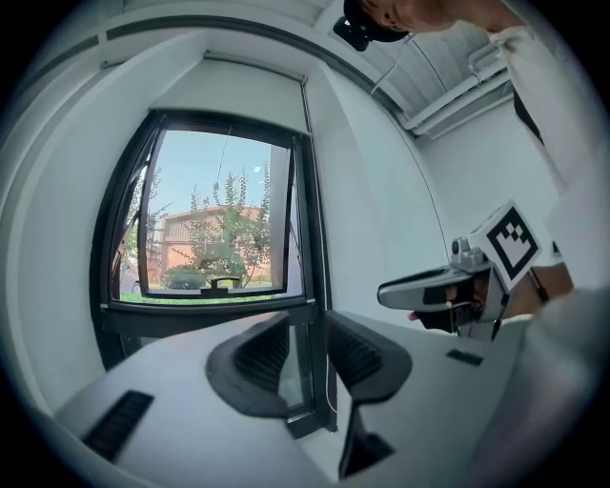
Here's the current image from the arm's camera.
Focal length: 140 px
Prompt: Is the distance from the camera to the spot at <180, 252> greater than the distance to the spot at <429, 299>? (yes/no)
Response: Yes.

Prompt: Please report the distance between the lens and the spot at <401, 303>. Use m.
Response: Around 0.140 m.

Prompt: Going by depth from the camera, is the spot at <284, 309> the nearer one relative to the spot at <218, 258>? (yes/no)
Response: Yes.

Prompt: Camera-to-spot at <193, 191> range, in m?
Response: Around 0.501 m.

